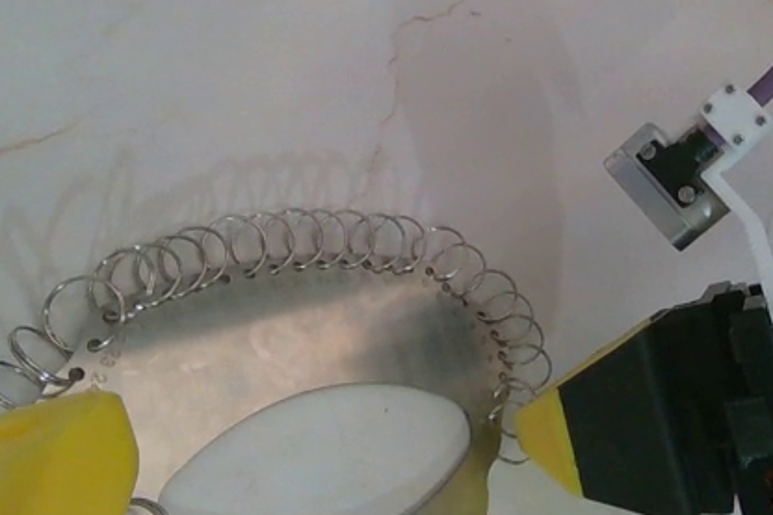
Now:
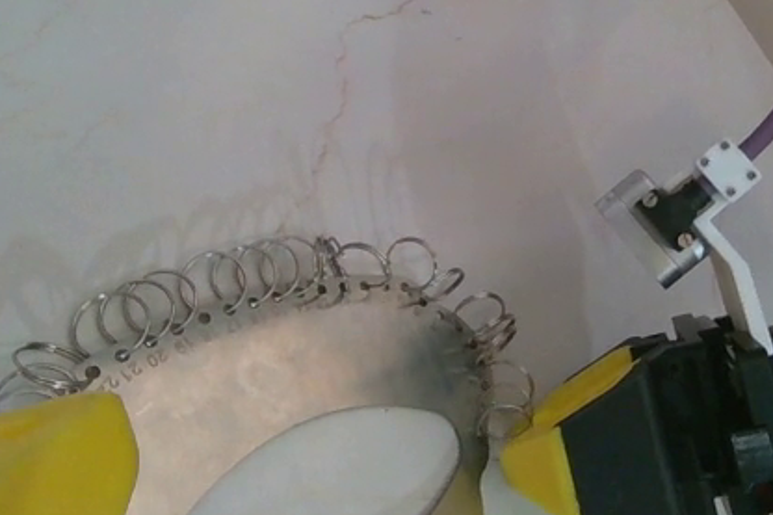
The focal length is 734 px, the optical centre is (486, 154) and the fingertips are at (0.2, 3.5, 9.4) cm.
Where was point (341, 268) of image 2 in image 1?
[366, 245]
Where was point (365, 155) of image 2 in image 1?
[414, 153]
